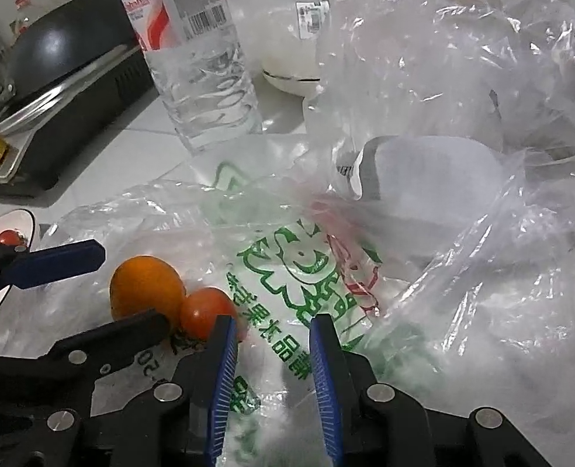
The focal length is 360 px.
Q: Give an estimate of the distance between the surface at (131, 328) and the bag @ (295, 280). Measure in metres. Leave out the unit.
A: 0.089
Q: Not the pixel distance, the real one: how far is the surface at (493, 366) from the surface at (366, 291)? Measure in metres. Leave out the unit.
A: 0.066
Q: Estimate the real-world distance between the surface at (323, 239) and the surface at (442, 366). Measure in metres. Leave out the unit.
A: 0.090
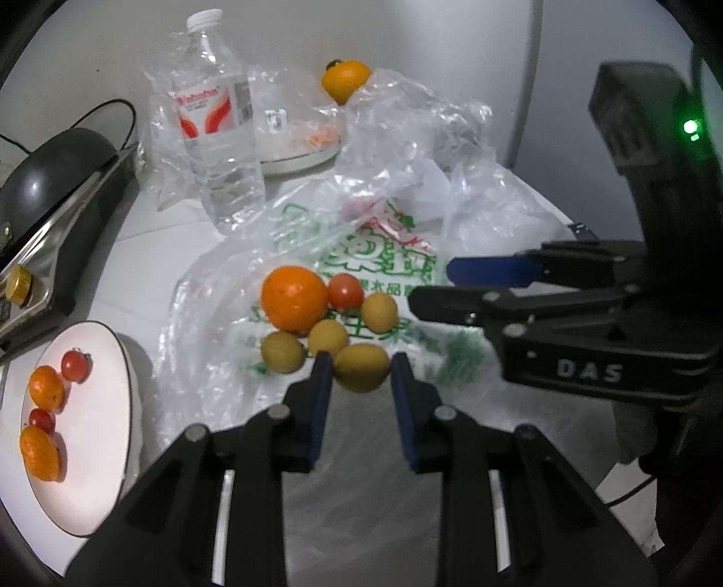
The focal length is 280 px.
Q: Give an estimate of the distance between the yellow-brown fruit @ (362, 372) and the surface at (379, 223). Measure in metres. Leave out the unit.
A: 0.145
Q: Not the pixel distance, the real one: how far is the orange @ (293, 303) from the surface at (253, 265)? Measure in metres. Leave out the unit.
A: 0.058
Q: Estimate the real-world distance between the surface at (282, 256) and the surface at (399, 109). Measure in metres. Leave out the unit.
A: 0.159
